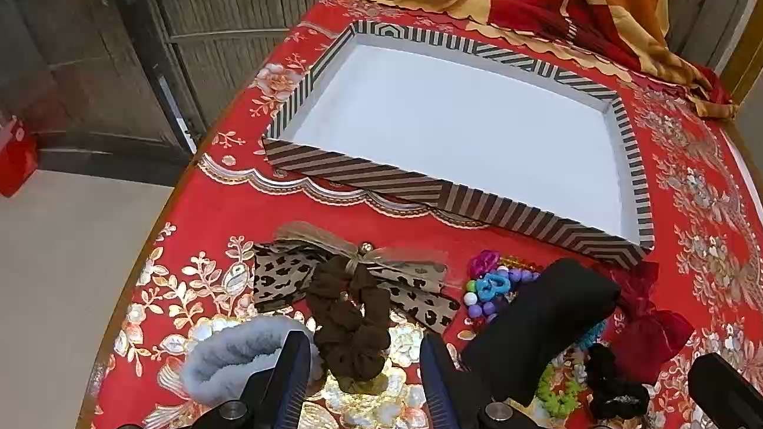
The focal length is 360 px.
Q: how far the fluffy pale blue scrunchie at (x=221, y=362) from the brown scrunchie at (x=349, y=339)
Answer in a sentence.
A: The distance is about 0.075 meters.
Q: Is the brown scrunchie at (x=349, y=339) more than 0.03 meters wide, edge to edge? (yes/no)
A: yes
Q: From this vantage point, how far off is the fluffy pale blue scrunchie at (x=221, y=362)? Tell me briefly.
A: Close to 0.191 meters.
